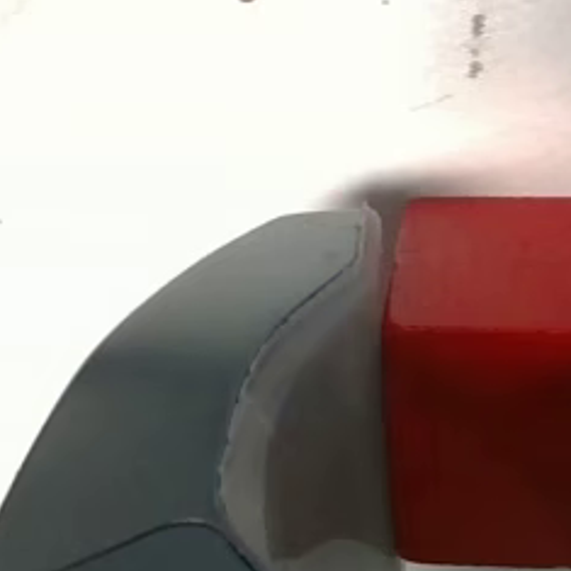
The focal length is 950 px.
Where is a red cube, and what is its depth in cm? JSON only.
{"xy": [545, 329], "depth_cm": 11.3}
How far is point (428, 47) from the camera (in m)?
0.140
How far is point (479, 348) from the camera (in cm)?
11.5
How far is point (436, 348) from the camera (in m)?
0.116
